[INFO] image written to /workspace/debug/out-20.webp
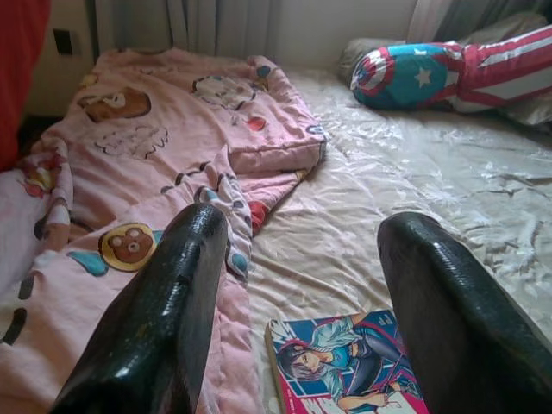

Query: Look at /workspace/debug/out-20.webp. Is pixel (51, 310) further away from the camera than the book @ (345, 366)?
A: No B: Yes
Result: A
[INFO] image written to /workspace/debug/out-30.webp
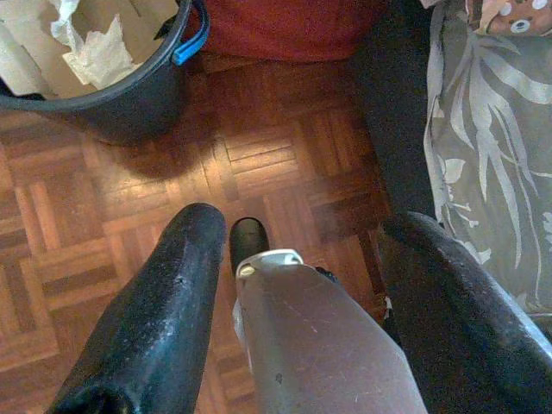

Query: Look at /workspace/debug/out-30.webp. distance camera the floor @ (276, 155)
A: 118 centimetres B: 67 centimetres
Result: B
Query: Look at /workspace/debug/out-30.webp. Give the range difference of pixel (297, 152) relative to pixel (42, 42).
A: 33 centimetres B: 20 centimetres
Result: B
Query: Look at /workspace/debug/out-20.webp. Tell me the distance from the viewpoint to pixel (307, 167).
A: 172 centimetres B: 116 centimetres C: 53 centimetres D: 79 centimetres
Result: D
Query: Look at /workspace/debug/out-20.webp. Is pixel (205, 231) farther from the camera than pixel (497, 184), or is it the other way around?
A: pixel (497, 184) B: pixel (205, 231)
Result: A
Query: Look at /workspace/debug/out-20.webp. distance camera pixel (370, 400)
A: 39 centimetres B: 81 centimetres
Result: A
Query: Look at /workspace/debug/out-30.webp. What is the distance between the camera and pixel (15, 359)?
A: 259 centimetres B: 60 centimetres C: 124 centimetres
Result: B
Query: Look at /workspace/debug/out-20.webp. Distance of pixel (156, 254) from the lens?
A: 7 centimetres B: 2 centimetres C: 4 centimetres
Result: A
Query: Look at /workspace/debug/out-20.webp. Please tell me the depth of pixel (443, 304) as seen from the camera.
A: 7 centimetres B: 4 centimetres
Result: A
